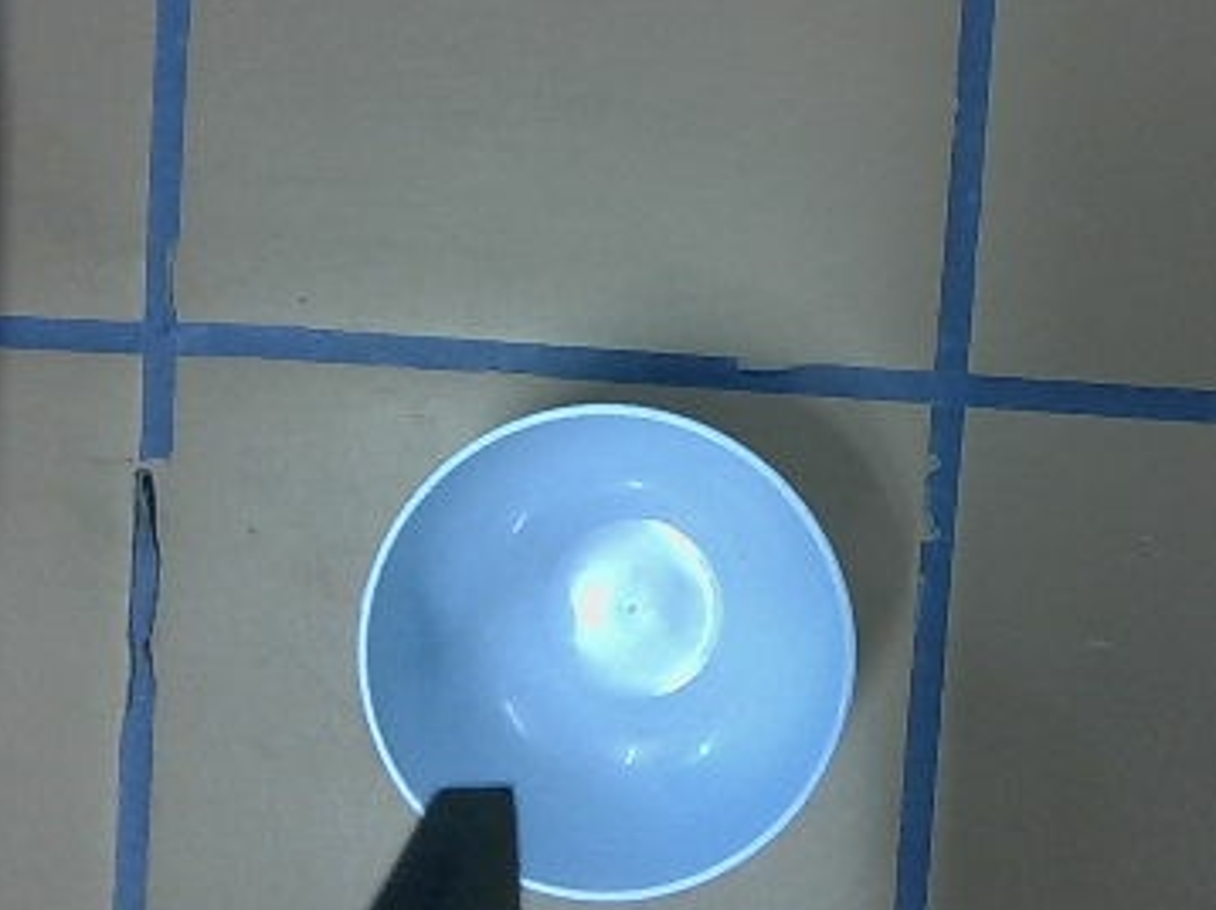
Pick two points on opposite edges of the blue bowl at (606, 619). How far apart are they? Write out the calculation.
Actual size ≈ 13.6 cm
Edge pixels: (405, 505), (814, 790)
Apparent size = √((814 − 405)² + (790 − 505)²) = 499 px
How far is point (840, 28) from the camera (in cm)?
47.3
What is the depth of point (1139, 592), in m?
0.48
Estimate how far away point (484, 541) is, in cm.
46.0
